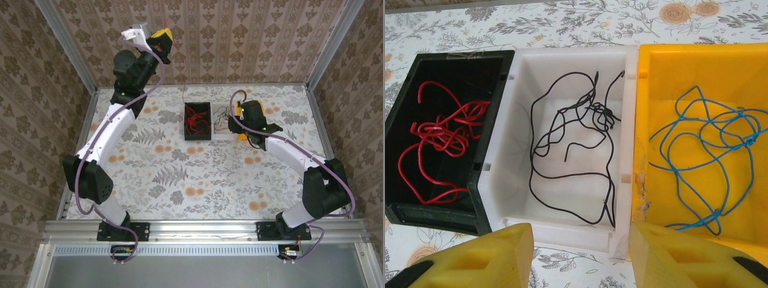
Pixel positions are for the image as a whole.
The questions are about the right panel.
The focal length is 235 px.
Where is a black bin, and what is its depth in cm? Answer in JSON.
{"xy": [397, 129], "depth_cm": 23.2}
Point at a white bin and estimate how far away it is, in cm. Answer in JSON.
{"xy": [514, 120], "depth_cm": 21.7}
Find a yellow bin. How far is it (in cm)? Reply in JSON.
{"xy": [744, 66], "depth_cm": 20.1}
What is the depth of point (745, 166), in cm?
22.6
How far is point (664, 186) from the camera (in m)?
0.233
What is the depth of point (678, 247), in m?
0.071
